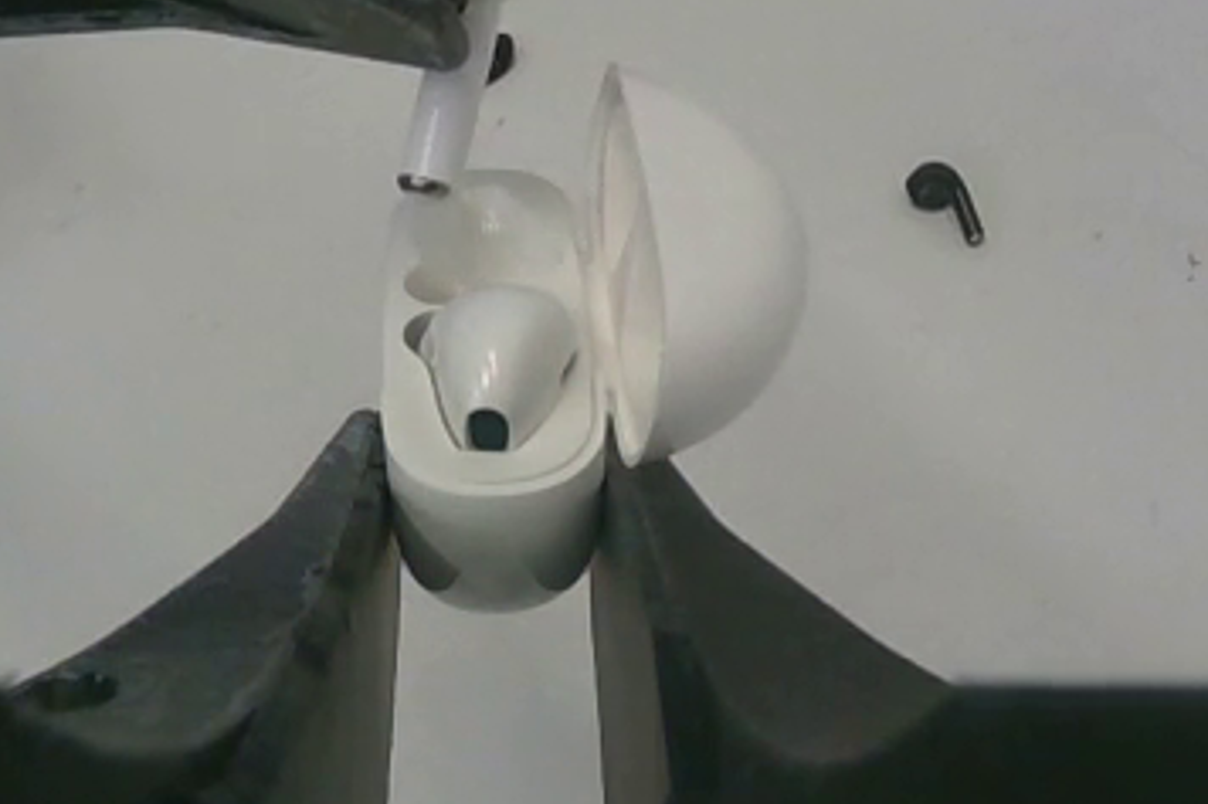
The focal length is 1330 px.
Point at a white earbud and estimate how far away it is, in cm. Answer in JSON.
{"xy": [497, 347], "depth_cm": 11.7}
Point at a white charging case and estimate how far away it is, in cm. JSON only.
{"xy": [680, 269], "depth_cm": 11.1}
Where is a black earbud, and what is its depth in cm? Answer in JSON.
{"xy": [934, 184], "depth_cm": 42.6}
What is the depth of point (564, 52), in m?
0.512
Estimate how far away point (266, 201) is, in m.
0.481
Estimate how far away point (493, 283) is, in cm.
13.0
